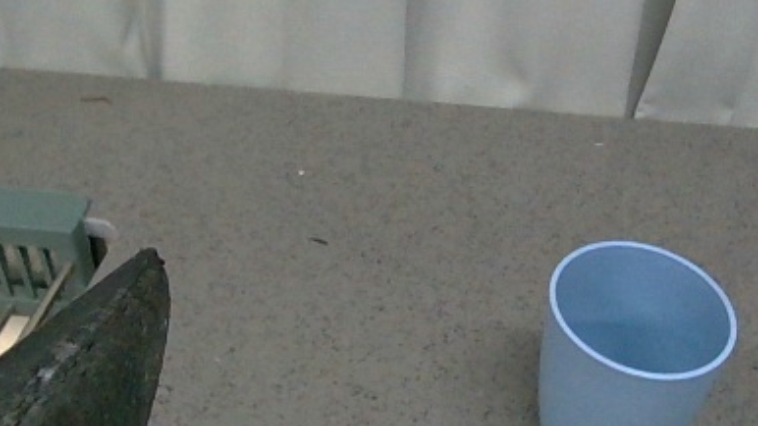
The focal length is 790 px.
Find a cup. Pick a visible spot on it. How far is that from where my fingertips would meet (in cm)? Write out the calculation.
Where the fingertips would meet: at (492, 277), depth: about 10.2 cm
Cup: at (639, 340), depth: about 38.3 cm
Forward = object depth - fingertip depth = 38.3 - 10.2 = 28.1 cm
Right of the fingertips: about 10.0 cm
Down from the fingertips: about 8.2 cm
Distance = sqrt(forward^2 + right^2 + down^2) = sqrt(28.1^2 + 10.0^2 + 8.2^2) = 30.9 cm
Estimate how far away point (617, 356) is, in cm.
39.3
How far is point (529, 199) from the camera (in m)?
0.55
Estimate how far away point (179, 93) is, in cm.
64.1
